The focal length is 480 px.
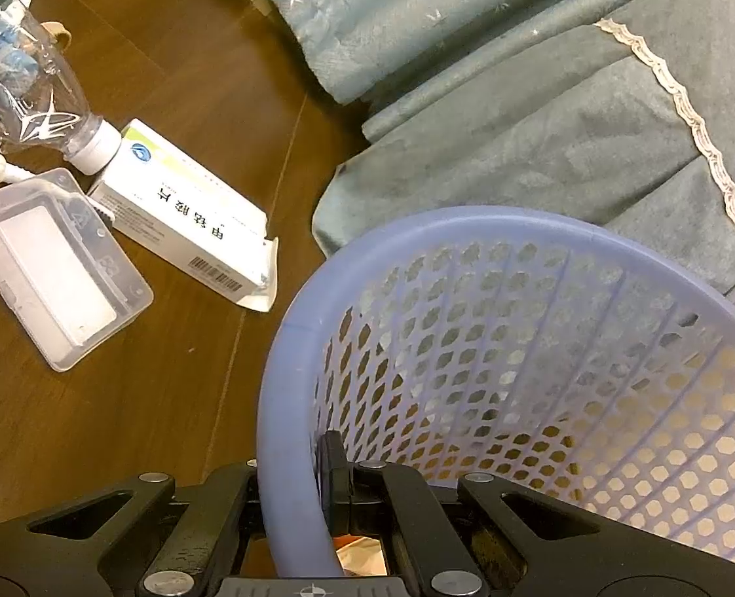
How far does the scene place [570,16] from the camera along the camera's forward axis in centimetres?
50.5

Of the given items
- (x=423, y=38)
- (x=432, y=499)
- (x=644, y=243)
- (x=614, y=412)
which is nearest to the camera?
(x=432, y=499)

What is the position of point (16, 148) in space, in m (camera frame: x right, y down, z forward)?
(-0.172, -0.080, 0.200)

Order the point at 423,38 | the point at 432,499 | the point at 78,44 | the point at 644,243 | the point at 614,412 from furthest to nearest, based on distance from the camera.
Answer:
the point at 423,38 > the point at 644,243 > the point at 78,44 > the point at 614,412 > the point at 432,499

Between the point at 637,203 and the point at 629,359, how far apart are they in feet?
0.774

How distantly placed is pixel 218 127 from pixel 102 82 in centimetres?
11.1

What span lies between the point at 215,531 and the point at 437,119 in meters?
0.490

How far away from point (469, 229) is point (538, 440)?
12.9cm

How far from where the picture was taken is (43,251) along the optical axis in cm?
19.0

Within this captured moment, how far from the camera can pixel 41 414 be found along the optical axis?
16.2 centimetres

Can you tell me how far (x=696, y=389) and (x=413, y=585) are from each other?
208 millimetres

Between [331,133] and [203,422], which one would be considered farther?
[331,133]

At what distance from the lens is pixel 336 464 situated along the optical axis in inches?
3.90

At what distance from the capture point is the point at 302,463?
90 millimetres

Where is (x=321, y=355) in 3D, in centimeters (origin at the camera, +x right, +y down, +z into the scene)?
(-1.1, 1.3, 11.8)

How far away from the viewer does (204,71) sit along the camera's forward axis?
0.415 meters

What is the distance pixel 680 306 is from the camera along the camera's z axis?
199 millimetres

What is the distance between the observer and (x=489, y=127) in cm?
44.5

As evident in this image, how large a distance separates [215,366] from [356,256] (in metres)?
0.143

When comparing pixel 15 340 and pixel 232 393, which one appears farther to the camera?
pixel 232 393

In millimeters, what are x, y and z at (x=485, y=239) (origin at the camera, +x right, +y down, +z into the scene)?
(44, -22, 184)

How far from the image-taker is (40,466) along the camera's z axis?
0.151m

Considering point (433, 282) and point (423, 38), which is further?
point (423, 38)
